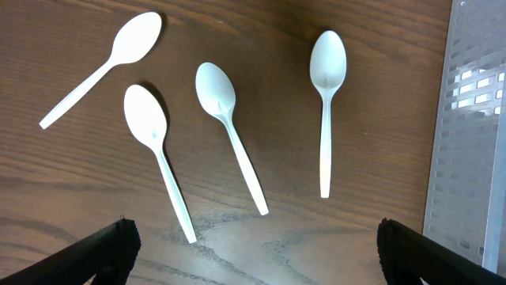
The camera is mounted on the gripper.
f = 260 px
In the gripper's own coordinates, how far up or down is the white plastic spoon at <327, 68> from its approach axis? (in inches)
1.0 in up
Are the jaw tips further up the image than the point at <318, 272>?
yes
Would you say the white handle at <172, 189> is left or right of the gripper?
left
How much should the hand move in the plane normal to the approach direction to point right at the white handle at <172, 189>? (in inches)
3.3 in left, 3.4 in down
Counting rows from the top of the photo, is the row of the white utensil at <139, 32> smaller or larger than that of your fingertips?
smaller
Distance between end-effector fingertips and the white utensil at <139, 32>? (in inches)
about 9.8 in
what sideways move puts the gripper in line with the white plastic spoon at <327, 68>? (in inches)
2.9 in right
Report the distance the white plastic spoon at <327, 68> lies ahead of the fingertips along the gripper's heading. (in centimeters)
about 19.7 cm
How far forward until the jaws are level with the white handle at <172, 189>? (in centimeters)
about 14.5 cm
